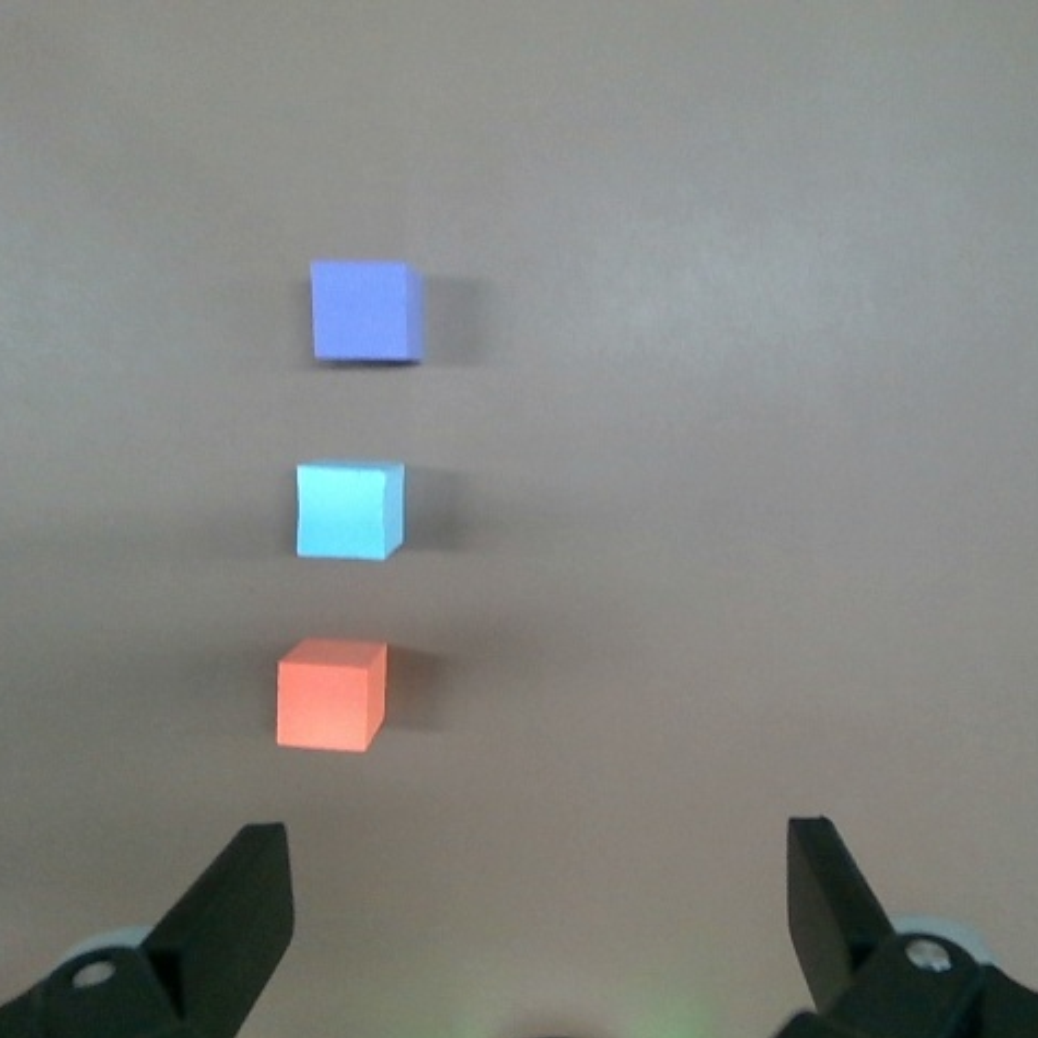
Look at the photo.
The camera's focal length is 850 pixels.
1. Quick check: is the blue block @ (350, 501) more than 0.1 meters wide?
No.
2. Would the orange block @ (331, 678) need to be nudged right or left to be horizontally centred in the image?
Right.
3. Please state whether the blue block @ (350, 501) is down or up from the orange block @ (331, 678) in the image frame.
Up.
